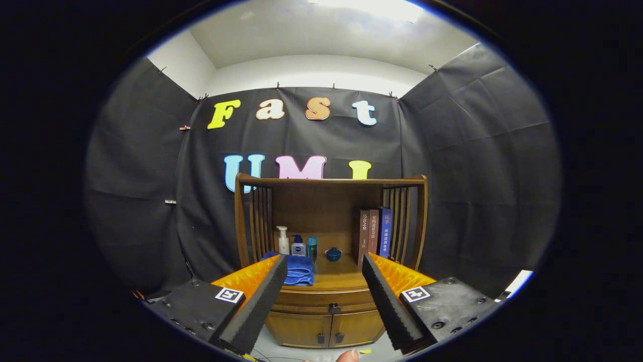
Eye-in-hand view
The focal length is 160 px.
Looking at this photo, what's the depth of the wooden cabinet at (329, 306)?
Approximately 40.8 cm
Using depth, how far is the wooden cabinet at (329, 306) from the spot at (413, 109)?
Approximately 164.6 cm
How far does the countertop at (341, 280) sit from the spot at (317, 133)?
Approximately 107.5 cm
